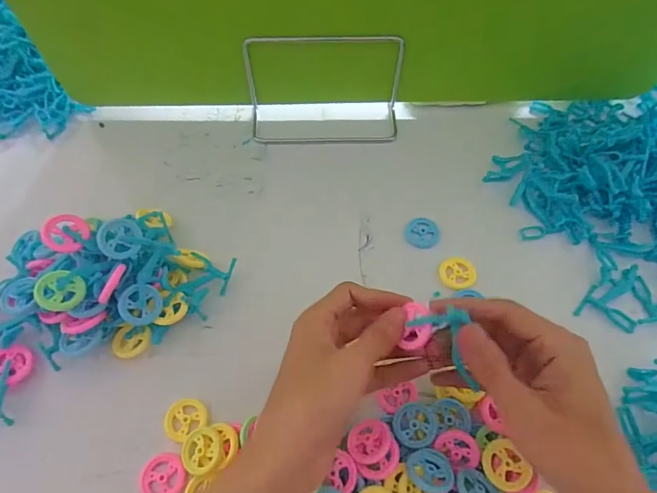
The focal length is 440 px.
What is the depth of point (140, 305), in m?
0.316
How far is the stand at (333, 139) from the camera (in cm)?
42.4
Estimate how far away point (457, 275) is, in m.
0.365
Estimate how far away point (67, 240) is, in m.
0.308
